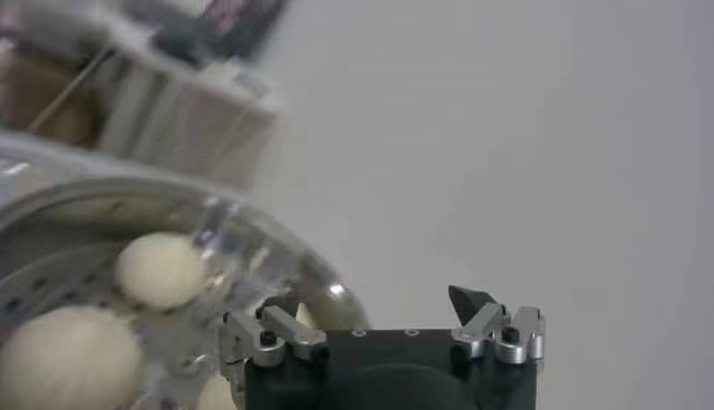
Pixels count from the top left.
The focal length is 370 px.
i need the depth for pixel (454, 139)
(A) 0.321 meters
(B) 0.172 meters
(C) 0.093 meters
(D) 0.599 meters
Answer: D
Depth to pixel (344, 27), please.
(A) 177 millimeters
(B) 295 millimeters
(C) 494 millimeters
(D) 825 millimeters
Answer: D
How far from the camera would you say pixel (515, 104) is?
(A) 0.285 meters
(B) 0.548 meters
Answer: B
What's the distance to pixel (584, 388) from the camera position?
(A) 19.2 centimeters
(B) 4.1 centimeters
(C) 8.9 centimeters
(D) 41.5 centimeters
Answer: D
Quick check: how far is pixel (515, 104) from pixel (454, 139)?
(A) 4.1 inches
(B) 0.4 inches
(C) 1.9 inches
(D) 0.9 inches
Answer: A
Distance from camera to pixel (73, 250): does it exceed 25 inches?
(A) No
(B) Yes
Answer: A
